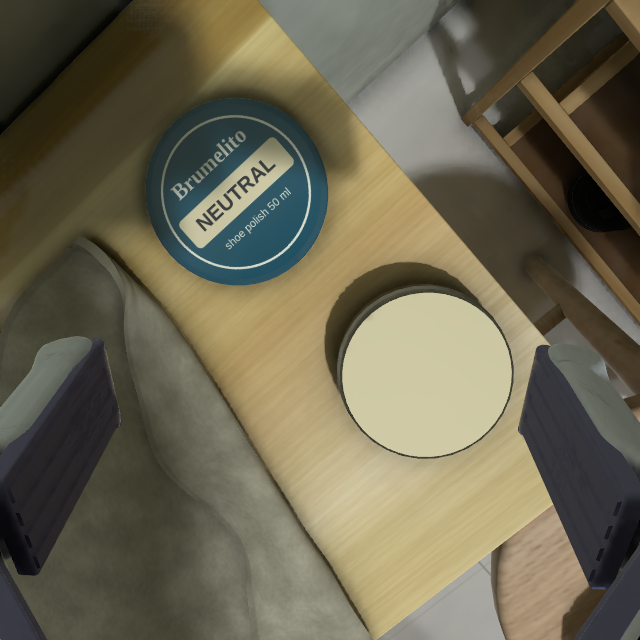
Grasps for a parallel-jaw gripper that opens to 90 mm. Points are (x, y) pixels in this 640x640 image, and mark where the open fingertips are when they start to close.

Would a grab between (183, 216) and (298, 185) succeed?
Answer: No

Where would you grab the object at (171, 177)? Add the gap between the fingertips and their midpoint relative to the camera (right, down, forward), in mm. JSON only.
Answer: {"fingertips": [[199, 289], [280, 95]], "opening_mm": 90, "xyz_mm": [-35, -54, 250]}

